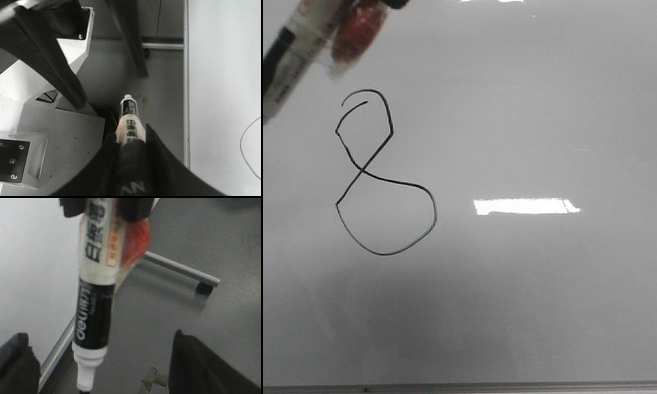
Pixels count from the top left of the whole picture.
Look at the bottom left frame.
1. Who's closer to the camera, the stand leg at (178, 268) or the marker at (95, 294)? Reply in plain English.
Of the stand leg at (178, 268) and the marker at (95, 294), the camera is closer to the marker.
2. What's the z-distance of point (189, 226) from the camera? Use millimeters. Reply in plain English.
Seen from the camera, point (189, 226) lies at a depth of 1509mm.
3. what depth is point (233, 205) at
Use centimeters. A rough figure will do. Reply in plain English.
Measured from the camera, point (233, 205) is 158cm away.
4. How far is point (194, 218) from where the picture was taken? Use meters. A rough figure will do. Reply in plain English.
From where the picture was taken, point (194, 218) is about 1.54m away.
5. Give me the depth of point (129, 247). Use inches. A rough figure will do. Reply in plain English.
From where the picture was taken, point (129, 247) is about 5in away.
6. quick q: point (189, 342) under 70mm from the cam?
Nope
